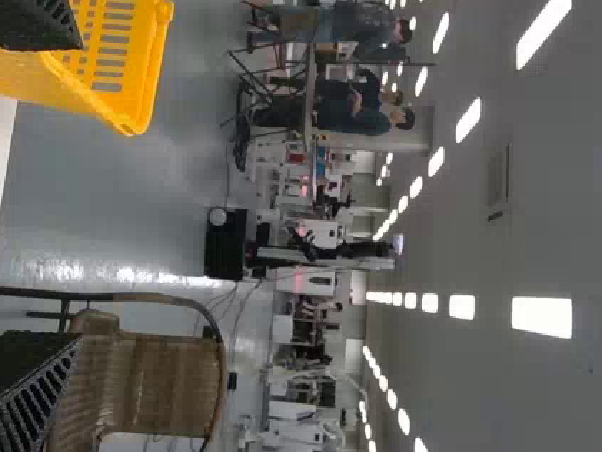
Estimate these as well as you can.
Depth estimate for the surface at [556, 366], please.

161.8 in

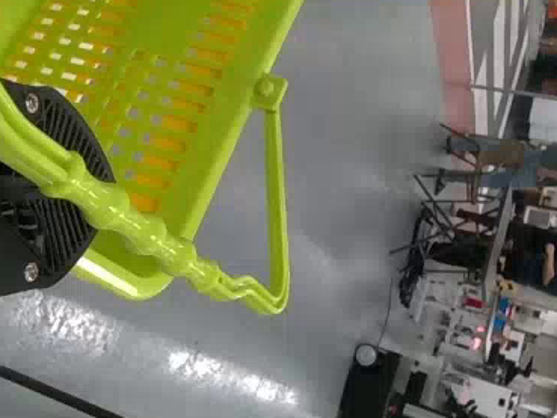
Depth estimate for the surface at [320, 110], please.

109.9 in

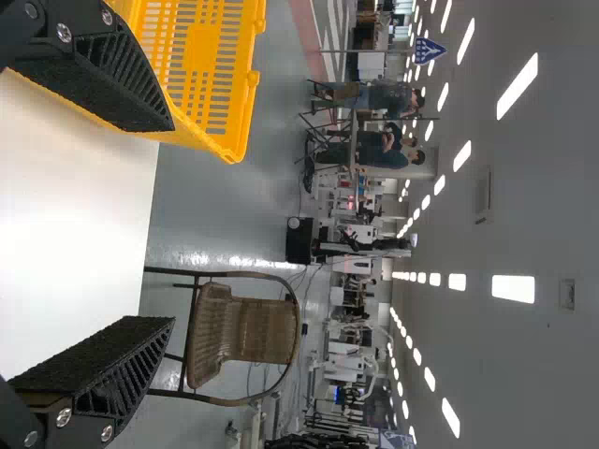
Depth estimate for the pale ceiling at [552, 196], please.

135.6 in

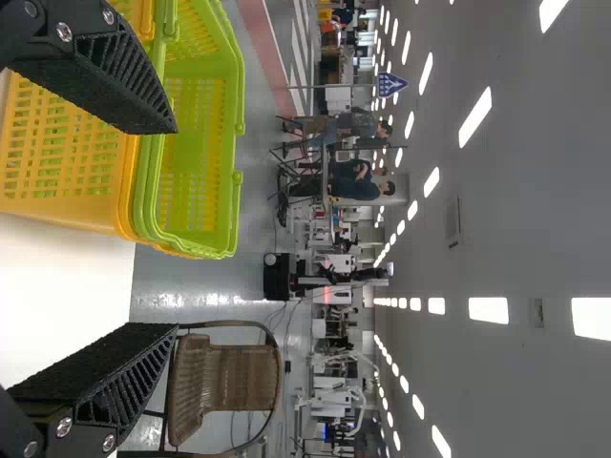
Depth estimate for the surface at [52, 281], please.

20.4 in

